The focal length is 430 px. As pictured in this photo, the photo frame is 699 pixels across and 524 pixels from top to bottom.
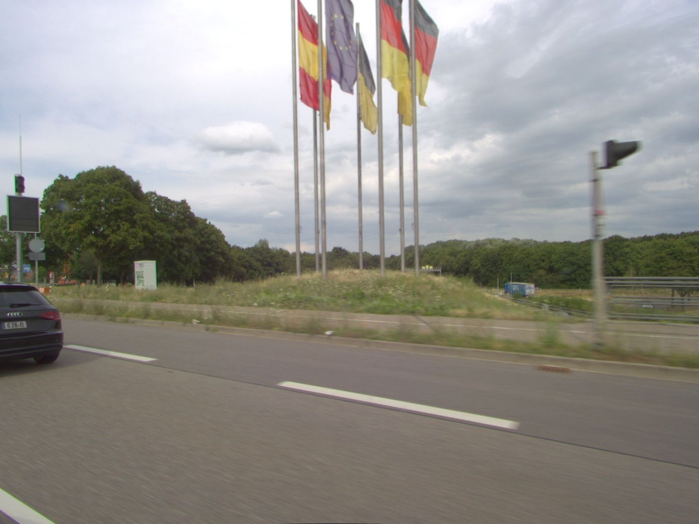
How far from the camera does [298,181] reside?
28.7 metres

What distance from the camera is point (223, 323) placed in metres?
11.8

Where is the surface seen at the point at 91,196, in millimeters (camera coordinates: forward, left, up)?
(39360, 24224, 5885)

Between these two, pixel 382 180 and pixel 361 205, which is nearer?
pixel 382 180

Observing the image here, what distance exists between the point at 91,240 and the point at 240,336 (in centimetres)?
3452

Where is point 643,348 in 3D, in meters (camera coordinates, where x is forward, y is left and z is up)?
(7.37, -4.89, -1.39)

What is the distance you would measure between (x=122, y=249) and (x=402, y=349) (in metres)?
49.1

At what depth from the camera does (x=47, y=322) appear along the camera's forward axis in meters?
6.19

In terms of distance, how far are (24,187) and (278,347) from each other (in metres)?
19.0

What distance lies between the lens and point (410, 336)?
9.14 metres

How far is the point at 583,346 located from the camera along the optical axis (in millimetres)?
7767

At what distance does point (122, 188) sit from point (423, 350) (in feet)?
135

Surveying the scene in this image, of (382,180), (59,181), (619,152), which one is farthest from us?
(59,181)

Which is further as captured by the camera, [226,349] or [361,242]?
[361,242]

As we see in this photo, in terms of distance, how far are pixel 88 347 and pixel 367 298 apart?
10860mm

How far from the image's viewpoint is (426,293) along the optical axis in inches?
830

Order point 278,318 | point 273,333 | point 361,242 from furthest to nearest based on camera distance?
point 361,242
point 278,318
point 273,333

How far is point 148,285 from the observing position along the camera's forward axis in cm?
2473

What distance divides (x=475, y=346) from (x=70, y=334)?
277 inches

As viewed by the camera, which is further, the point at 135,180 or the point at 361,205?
the point at 135,180

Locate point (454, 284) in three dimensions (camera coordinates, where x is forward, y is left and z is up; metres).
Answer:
(25.42, -6.13, -1.29)

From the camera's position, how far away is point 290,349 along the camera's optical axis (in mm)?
8718

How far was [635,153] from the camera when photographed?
24.4 feet
